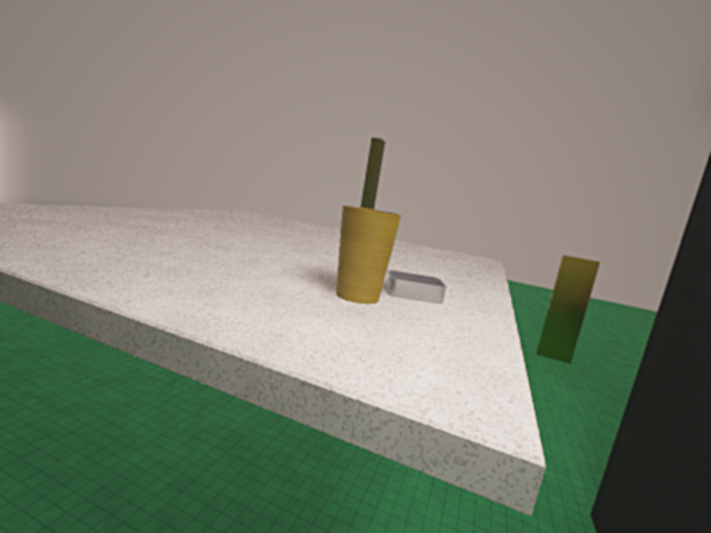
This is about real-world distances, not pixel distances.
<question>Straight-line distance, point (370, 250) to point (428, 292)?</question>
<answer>about 4 inches</answer>
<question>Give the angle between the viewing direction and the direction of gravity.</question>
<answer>about 79°</answer>
